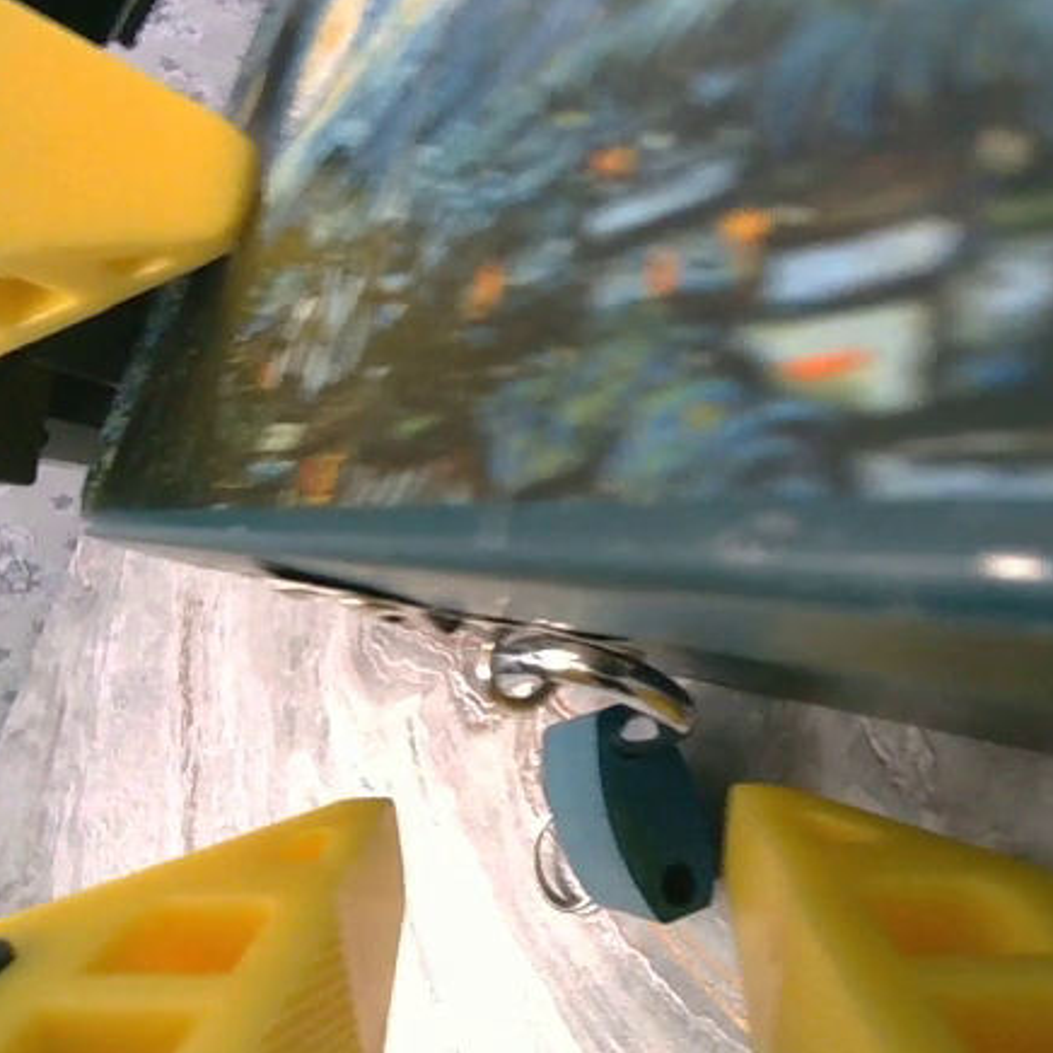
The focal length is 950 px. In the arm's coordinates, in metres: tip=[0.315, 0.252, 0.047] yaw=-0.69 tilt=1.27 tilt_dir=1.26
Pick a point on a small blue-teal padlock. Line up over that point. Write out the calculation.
Small blue-teal padlock: at (624, 812)
Going straight down, the gripper lands at: (784, 886)
Gap right in the picture ≈ -0.004 m
Gap up in the picture ≈ 0.007 m
Picture right, in the arm's axes = (cos(yaw), sin(yaw)) = (cos(-0.69), sin(-0.69)) = (0.771, -0.637)
Picture up, in the arm's axes = (-sin(yaw), cos(yaw)) = (0.637, 0.771)
Move = gap right * picture right + gap up * picture up = -0.004 * (0.771, -0.637) + 0.007 * (0.637, 0.771) = (0.001, 0.008) m
Goal = tip + move = (0.315, 0.252) + (0.001, 0.008) = (0.316, 0.260) m
Distance to move = sqrt(0.001^2 + 0.008^2) = 0.008 m
Lined up to begin with (within 0.02 m)? 0.008 < 0.02, so yes
